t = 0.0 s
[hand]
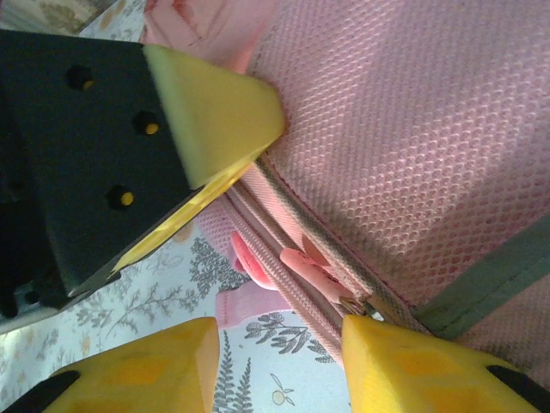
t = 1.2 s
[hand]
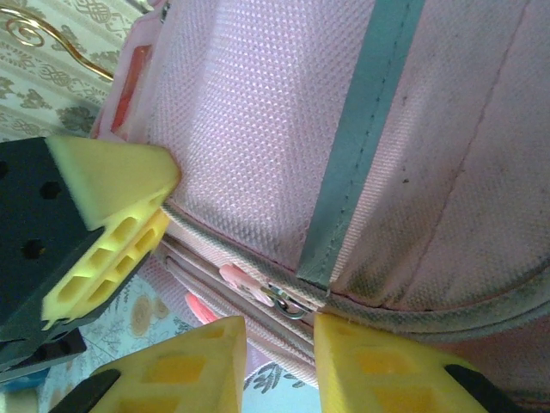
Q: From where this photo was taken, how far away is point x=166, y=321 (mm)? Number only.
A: 295
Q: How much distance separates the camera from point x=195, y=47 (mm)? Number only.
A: 117
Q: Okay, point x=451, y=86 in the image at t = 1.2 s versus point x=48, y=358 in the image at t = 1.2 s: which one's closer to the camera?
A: point x=451, y=86 in the image at t = 1.2 s
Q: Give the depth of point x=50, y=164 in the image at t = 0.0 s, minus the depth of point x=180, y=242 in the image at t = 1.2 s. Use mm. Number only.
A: -61
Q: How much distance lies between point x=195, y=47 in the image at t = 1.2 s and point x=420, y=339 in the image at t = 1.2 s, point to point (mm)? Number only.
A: 114
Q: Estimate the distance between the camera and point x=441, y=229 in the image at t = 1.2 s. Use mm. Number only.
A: 82
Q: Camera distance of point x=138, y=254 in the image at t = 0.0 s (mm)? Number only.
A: 98
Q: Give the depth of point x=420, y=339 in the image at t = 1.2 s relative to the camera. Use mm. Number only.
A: 80
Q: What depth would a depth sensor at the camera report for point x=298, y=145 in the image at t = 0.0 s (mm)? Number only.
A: 96
